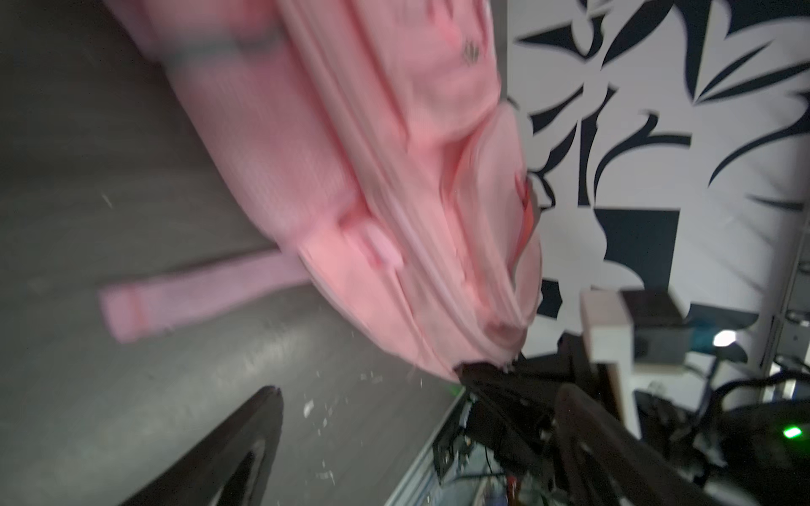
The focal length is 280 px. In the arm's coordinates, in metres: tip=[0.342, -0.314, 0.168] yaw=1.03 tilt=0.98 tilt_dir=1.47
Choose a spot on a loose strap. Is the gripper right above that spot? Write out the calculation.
Loose strap: at (197, 297)
Where the gripper would land: (217, 312)
Error right in the picture: about -0.010 m
Error up in the picture: about 0.011 m
Picture right, in the arm's axes = (cos(yaw), sin(yaw)) = (cos(1.03), sin(1.03)) = (0.515, 0.857)
Picture up, in the arm's axes = (-sin(yaw), cos(yaw)) = (-0.857, 0.515)
Move = error right * picture right + error up * picture up = -0.010 * (0.515, 0.857) + 0.011 * (-0.857, 0.515) = (-0.015, -0.003) m
Goal = tip + move = (0.342, -0.314) + (-0.015, -0.003) = (0.327, -0.317) m
Distance to move = sqrt((-0.015)^2 + (-0.003)^2) = 0.015 m
Lined up (within 0.02 m)? 0.015 < 0.02, so yes
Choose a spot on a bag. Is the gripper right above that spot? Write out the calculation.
Bag: at (350, 153)
Where the gripper would land: (217, 312)
Error right in the picture: about 0.035 m
Error up in the picture: about 0.089 m
Picture right, in the arm's axes = (cos(yaw), sin(yaw)) = (cos(1.03), sin(1.03)) = (0.515, 0.857)
Picture up, in the arm's axes = (-sin(yaw), cos(yaw)) = (-0.857, 0.515)
Move = error right * picture right + error up * picture up = 0.035 * (0.515, 0.857) + 0.089 * (-0.857, 0.515) = (-0.058, 0.076) m
Goal = tip + move = (0.342, -0.314) + (-0.058, 0.076) = (0.284, -0.238) m
Distance to move = sqrt((-0.058)^2 + 0.076^2) = 0.096 m
Lined up (within 0.02 m)? 0.096 >= 0.02, so no
